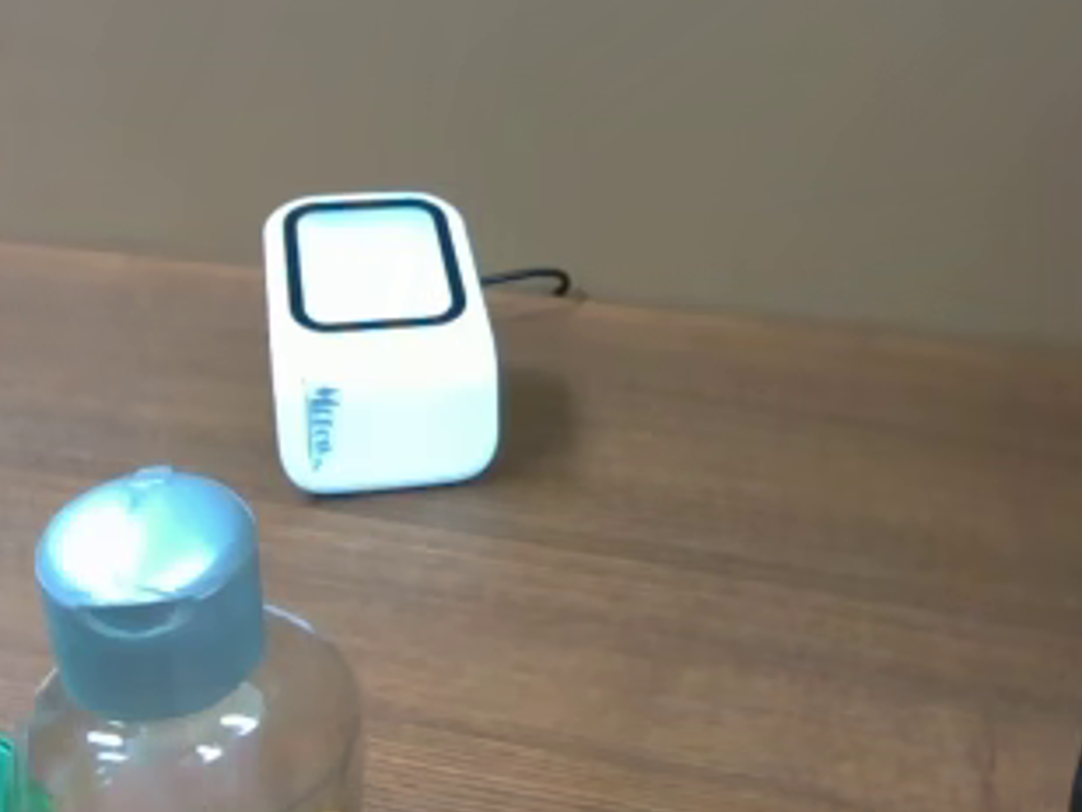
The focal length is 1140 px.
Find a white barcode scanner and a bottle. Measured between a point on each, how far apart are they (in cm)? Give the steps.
White barcode scanner: at (379, 330), depth: about 46.4 cm
Bottle: at (194, 733), depth: about 16.8 cm
Difference in the image plane: about 6.0 cm
Depth difference = 46.4 - 16.8 = 29.6 cm
Total distance = sqrt(difference in the image plane^2 + depth difference^2) = sqrt(6.0^2 + 29.6^2) = 30.2 cm
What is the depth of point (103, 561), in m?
0.161
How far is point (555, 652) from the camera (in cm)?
38.6
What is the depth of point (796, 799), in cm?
32.9
